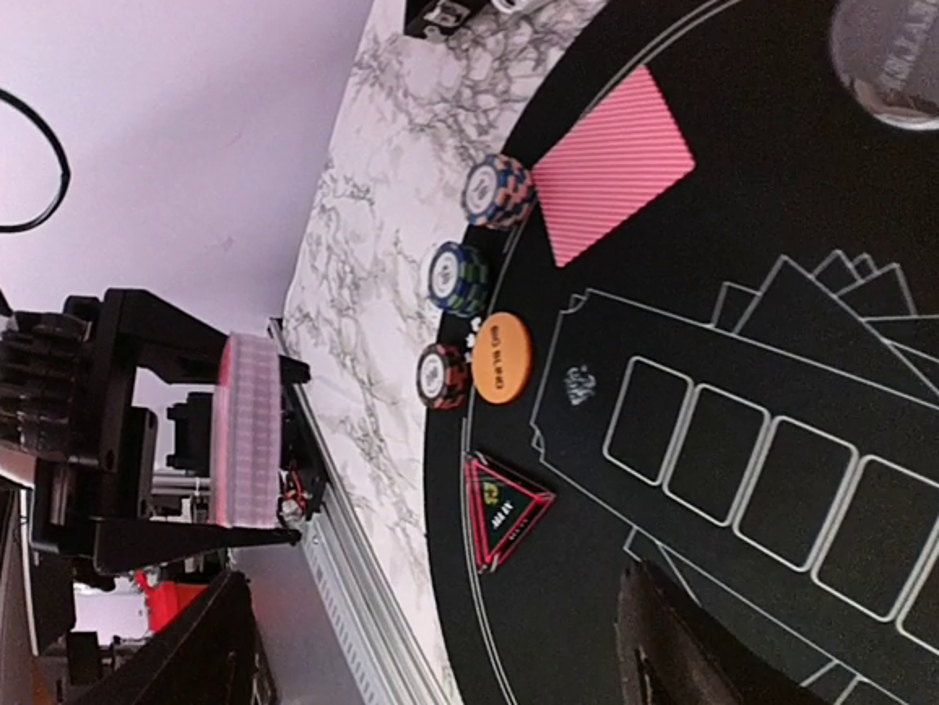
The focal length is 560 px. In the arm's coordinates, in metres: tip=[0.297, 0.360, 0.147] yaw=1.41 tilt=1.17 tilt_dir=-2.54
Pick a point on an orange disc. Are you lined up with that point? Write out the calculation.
Orange disc: pixel (501, 366)
Where the gripper would land, going straight down: (767, 518)
Error right in the image ≈ -0.142 m
Error up in the image ≈ 0.079 m
Image right, in the arm's axes = (cos(yaw), sin(yaw)) = (cos(1.41), sin(1.41)) = (0.160, 0.987)
Image up, in the arm's axes = (-sin(yaw), cos(yaw)) = (-0.987, 0.160)
Move = error right × image right + error up × image up = -0.142 × (0.160, 0.987) + 0.079 × (-0.987, 0.160) = (-0.101, -0.128) m
Goal = tip + move = (0.297, 0.360) + (-0.101, -0.128) = (0.196, 0.232) m
Distance to move = √((-0.101)² + (-0.128)²) = 0.163 m
Lined up (within 0.02 m)? 0.163 ≥ 0.02, so no
